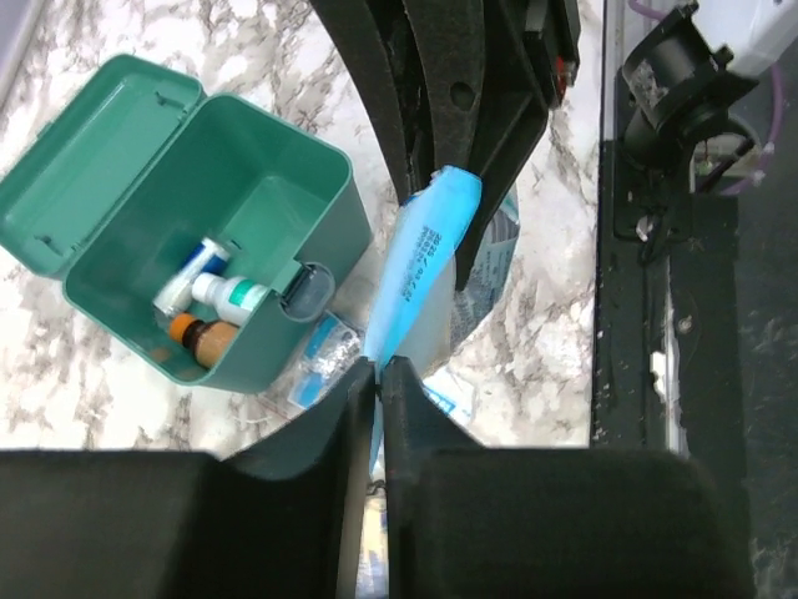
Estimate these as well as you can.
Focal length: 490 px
As a diptych made by cutting this image in two, which panel omits the white bottle at [233, 296], right or left? Answer: right
Splitting the image down the middle and listing items per half, on which half's list, right or left, does the orange cap at [181, 323] appear? Answer: left
If a hook dragged the white bottle at [233, 296] horizontally until it lined up with the picture's centre, would it move right or left? Answer: right
